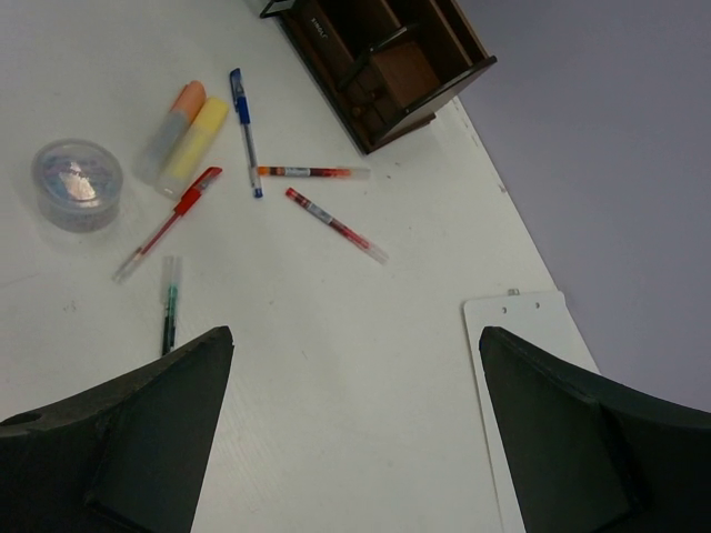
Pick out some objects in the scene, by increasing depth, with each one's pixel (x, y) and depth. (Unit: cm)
- clear plastic container: [79, 183], 33.2 cm
- green pen: [172, 268], 39.7 cm
- orange highlighter: [149, 164], 40.3 cm
- yellow highlighter: [177, 177], 41.1 cm
- red pen: [192, 194], 41.6 cm
- blue pen: [240, 102], 46.7 cm
- brown wooden organizer: [386, 68], 48.2 cm
- red pen: [366, 245], 51.2 cm
- red pen: [339, 172], 51.6 cm
- white board: [543, 320], 64.7 cm

